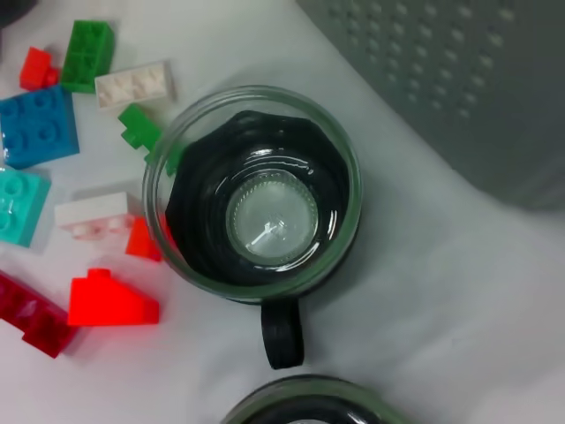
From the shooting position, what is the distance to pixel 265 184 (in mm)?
223

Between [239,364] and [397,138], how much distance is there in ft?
0.371

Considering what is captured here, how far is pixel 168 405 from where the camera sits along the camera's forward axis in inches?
8.39

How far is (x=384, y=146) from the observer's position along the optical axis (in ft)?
0.740

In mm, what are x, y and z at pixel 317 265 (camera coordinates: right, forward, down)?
(10, 188, 18)

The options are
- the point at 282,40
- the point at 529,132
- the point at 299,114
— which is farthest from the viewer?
the point at 282,40

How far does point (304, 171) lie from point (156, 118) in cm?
7.4

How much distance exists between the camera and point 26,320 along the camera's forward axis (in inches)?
8.70

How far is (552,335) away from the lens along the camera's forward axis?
201 mm

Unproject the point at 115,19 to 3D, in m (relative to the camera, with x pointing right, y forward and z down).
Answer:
(-0.082, 0.257, -0.093)

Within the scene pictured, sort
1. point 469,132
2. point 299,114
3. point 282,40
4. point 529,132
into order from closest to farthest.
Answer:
point 529,132, point 469,132, point 299,114, point 282,40

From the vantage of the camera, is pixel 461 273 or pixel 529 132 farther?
pixel 461 273

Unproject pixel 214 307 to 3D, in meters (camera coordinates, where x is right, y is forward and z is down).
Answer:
(-0.030, 0.219, 0.038)

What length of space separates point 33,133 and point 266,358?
0.465 ft

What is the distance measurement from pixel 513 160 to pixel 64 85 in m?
0.191

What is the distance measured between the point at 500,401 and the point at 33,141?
0.717 ft

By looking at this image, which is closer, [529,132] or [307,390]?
[529,132]

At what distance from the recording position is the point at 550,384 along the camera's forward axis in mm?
197

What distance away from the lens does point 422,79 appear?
17.4cm

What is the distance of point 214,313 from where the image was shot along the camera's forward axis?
0.219 metres

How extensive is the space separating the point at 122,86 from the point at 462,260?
0.163 m

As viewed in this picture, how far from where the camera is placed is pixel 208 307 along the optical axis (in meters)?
0.220

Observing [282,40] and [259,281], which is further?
[282,40]
